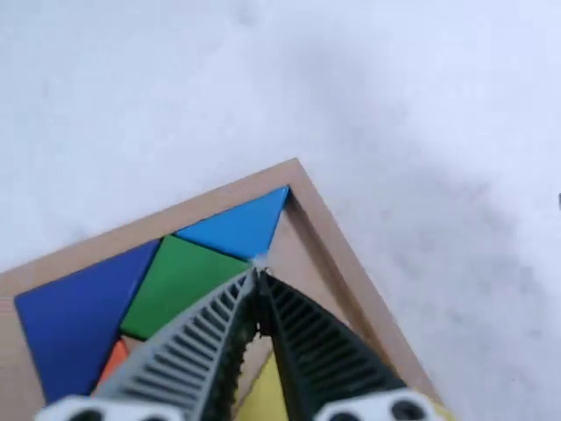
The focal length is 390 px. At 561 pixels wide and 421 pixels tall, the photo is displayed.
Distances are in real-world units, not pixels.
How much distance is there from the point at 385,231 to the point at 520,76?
12.3 centimetres

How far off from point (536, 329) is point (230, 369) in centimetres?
13.1

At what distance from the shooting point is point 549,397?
0.488 feet

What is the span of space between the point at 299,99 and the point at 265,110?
0.057ft

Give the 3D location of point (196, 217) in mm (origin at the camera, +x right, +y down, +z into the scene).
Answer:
(-32, 1, 149)

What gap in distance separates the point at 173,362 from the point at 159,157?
95 mm

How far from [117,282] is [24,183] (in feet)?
0.180

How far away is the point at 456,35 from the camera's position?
0.701 ft

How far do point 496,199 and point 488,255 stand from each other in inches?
1.10

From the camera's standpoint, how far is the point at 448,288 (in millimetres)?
159

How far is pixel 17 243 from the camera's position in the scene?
140 millimetres

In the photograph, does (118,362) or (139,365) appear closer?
(139,365)

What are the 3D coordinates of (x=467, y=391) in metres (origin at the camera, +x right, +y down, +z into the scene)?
(0.068, 0.065, 0.145)

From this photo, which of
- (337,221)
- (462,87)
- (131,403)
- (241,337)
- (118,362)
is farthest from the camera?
(462,87)

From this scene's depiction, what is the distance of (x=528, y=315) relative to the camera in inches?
6.30

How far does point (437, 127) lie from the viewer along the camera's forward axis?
189mm

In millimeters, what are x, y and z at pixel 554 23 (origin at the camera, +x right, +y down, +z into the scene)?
(161, -112, 231)

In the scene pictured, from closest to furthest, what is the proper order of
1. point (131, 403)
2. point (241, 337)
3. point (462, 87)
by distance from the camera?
1. point (131, 403)
2. point (241, 337)
3. point (462, 87)

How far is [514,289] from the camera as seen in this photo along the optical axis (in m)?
0.163

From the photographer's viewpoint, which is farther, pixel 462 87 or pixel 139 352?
pixel 462 87

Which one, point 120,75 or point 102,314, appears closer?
point 102,314

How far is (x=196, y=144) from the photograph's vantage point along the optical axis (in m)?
0.166

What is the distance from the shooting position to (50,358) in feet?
0.406
